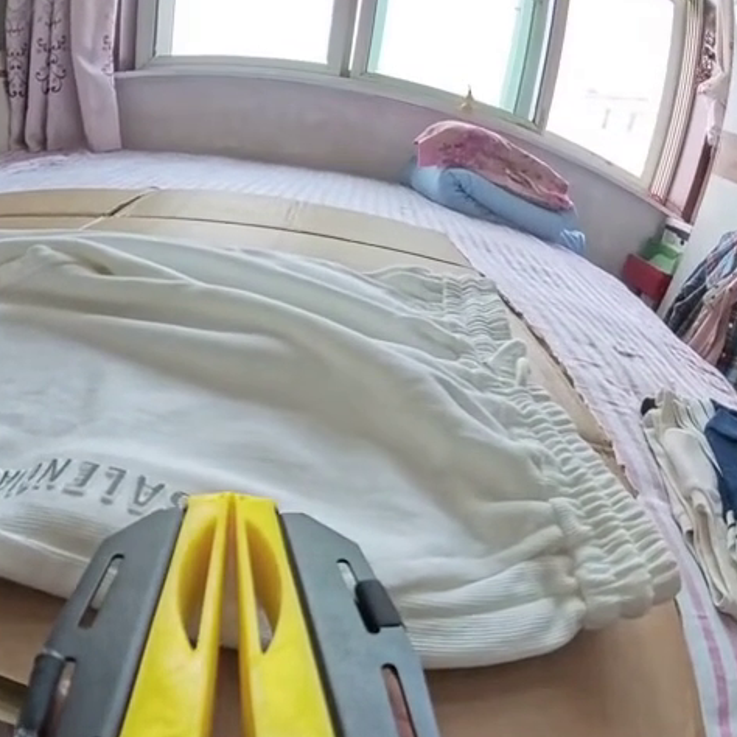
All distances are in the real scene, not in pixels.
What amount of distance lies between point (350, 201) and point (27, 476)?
5.479ft

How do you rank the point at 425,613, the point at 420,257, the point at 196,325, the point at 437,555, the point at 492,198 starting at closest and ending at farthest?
the point at 425,613, the point at 437,555, the point at 196,325, the point at 420,257, the point at 492,198

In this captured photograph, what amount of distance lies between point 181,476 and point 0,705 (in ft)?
0.59

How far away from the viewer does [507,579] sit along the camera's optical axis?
28.3 centimetres

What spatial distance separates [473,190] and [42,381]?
7.407 feet

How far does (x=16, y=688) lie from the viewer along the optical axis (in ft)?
0.44

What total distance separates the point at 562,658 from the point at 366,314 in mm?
392

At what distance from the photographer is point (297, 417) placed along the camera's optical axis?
0.37 meters

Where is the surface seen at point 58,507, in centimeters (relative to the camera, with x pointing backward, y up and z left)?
(-20.1, -7.3, 17.7)

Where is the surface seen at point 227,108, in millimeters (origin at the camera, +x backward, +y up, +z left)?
(-2490, 1656, 717)

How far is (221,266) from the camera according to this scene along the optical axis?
0.56m

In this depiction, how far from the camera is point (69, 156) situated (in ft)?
6.62

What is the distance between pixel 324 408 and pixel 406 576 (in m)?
0.16

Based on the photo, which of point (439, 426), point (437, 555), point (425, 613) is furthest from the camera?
point (439, 426)

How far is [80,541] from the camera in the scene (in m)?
0.19

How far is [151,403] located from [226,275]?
0.849 feet

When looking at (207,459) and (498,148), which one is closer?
(207,459)

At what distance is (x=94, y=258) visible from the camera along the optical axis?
1.533 feet

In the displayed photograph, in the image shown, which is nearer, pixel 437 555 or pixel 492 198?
pixel 437 555

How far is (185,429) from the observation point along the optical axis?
316mm

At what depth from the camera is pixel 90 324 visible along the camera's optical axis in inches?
16.39

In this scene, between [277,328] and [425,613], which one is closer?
[425,613]

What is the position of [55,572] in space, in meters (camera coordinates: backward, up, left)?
(-0.179, -0.106, 0.170)
